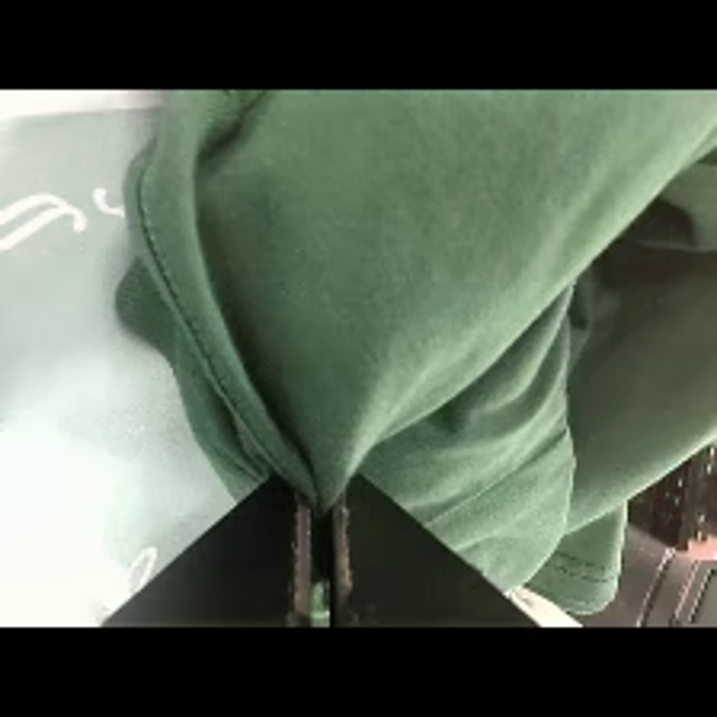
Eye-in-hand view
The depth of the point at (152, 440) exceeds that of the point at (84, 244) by 35 mm.
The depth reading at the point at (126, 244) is 172 mm.
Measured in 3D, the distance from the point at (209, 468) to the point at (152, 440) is 28 mm.
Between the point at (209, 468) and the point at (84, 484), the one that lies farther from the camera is the point at (209, 468).
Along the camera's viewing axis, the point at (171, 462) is 207 mm out.
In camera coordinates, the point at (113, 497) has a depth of 192 mm.
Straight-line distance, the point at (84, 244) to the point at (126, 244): 11 mm.
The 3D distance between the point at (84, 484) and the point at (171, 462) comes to 29 mm.
